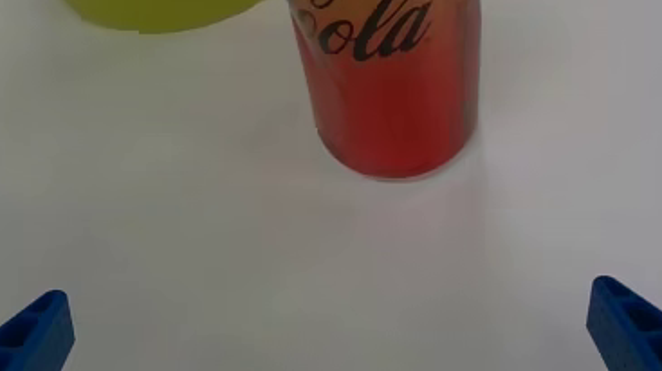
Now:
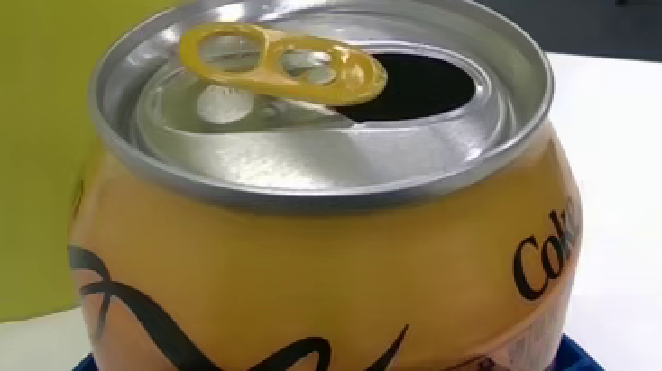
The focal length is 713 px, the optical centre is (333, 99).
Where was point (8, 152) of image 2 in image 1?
out of view
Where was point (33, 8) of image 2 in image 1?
out of view
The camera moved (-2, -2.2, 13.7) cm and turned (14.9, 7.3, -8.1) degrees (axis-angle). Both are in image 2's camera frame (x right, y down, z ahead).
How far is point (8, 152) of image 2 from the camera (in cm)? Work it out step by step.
In image 1: out of view, so can't triangulate
Depth ≈ 16.5 cm
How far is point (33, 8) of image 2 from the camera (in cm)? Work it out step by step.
In image 1: out of view, so can't triangulate
Depth ≈ 14.5 cm
